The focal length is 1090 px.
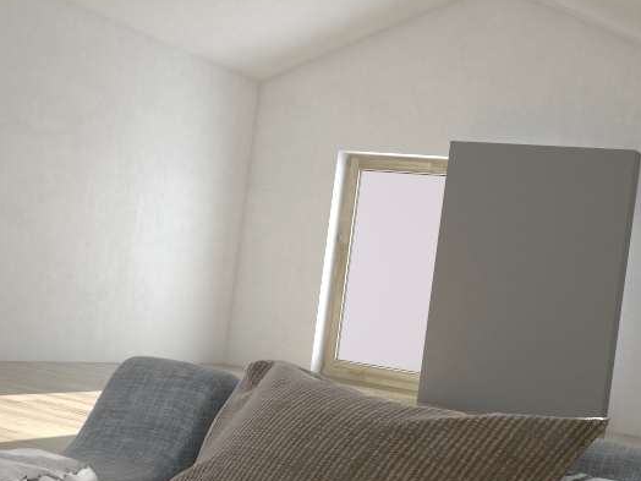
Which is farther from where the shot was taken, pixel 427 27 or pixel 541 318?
pixel 427 27

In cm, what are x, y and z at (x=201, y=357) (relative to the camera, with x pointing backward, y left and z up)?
(-1032, 113, -112)

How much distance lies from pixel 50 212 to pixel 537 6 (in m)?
4.40

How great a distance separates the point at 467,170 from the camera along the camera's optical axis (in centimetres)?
919

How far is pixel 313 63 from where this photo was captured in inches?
413

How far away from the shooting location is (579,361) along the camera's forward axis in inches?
335

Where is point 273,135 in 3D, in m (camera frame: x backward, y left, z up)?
(-10.63, 0.45, 1.01)

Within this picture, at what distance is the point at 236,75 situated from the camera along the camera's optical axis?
1044 cm

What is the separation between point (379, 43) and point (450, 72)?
0.80 m

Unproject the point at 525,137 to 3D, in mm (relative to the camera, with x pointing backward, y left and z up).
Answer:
(-9286, -1757, 878)

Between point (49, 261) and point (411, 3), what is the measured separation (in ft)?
12.6

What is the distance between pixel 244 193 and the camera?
35.1 ft

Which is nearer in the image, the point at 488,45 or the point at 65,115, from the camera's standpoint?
the point at 65,115

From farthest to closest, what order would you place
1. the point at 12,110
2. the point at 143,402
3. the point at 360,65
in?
the point at 360,65 > the point at 12,110 > the point at 143,402

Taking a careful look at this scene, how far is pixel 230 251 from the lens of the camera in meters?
10.6

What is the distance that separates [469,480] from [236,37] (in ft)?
28.9

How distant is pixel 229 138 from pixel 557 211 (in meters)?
3.32

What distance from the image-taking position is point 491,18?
9.58 meters

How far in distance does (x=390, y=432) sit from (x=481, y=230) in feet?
26.0

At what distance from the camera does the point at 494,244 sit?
29.5 feet

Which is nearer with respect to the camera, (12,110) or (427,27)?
(12,110)

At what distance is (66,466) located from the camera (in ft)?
4.54

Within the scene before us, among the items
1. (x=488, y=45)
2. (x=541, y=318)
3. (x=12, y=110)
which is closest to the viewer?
(x=12, y=110)
